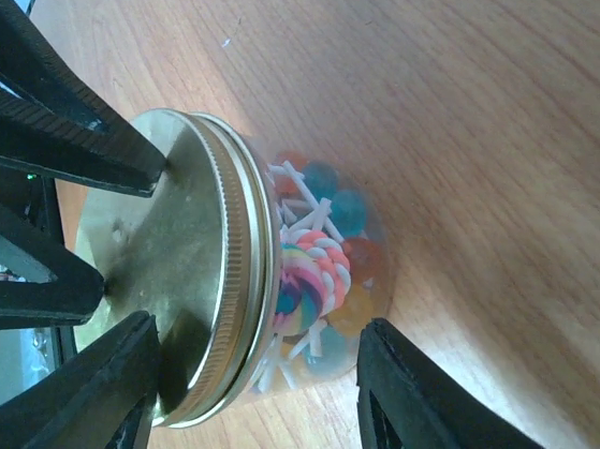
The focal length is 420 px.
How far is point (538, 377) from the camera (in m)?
0.097
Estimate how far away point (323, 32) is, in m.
0.160
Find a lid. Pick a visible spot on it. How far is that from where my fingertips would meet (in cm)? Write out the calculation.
Where the fingertips would meet: at (264, 339), depth ≈ 9.5 cm
Lid: at (186, 255), depth ≈ 9.7 cm
Ahead = object depth - fingertip depth = 9.7 - 9.5 = 0.2 cm
Right of the fingertips ≈ -1.8 cm
Down from the fingertips ≈ -1.9 cm
Straight-line distance = sqrt(ahead^2 + right^2 + down^2) = sqrt(0.2^2 + (-1.8)^2 + (-1.9)^2) = 2.6 cm
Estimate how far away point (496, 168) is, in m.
0.109
